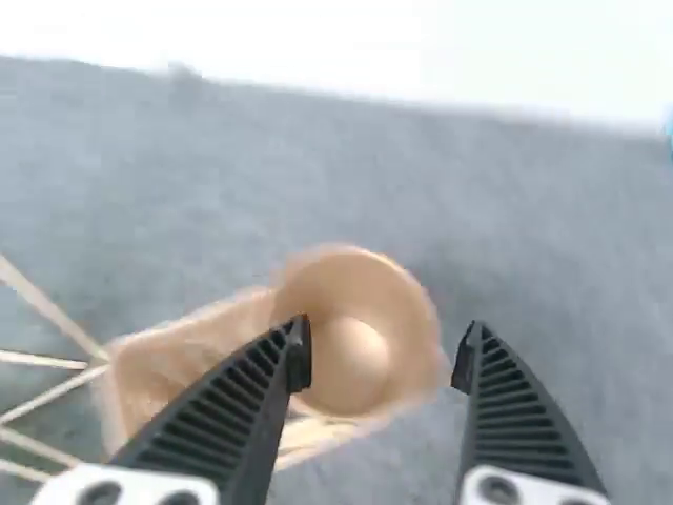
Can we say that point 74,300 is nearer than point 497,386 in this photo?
No

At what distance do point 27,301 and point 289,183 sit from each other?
0.783 feet

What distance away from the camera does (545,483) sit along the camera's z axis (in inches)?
2.91

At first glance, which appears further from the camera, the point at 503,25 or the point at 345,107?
the point at 345,107

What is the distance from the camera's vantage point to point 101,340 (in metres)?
0.378

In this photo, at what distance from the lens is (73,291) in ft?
1.297

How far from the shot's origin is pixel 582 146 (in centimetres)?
45.9

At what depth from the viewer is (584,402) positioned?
0.357 metres

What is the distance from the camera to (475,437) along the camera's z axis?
88 mm

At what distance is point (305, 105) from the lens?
0.480 metres

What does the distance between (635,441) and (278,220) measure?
12.72 inches

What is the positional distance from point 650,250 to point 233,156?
1.245 feet

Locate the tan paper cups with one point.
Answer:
[358, 296]

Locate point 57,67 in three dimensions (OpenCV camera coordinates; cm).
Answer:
(-28.8, -18.9, 50.2)

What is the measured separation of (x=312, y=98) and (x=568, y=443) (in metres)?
0.444

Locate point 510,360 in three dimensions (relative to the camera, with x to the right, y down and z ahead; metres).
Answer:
(0.041, 0.026, 0.111)

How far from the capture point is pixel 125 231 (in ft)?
1.371

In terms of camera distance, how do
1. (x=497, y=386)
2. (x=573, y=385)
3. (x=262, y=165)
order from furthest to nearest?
(x=262, y=165), (x=573, y=385), (x=497, y=386)
